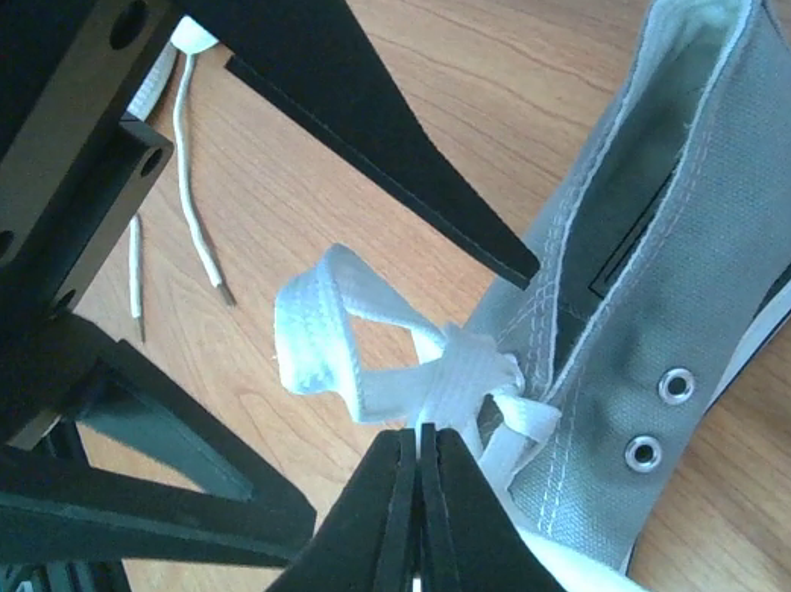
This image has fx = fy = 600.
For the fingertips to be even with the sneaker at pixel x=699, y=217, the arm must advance 1.9 inches.
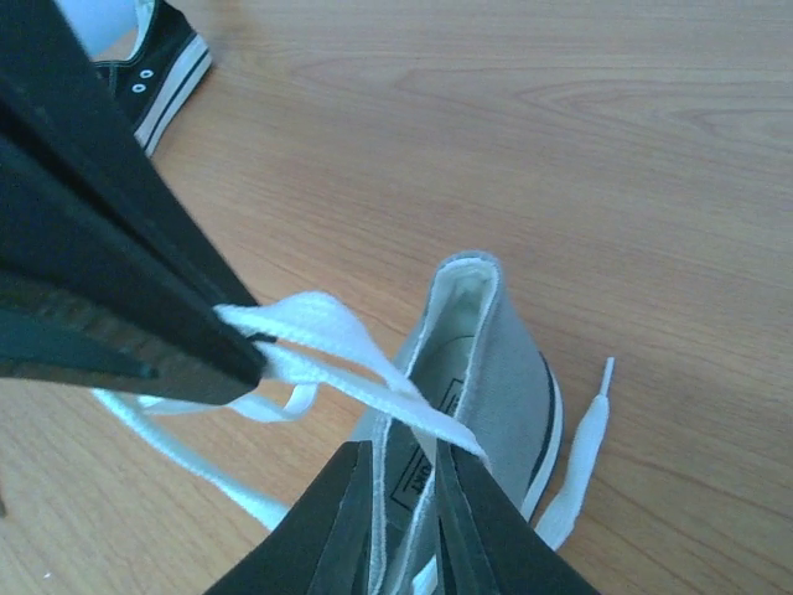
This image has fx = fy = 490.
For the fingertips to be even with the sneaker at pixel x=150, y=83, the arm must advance 13.8 inches.
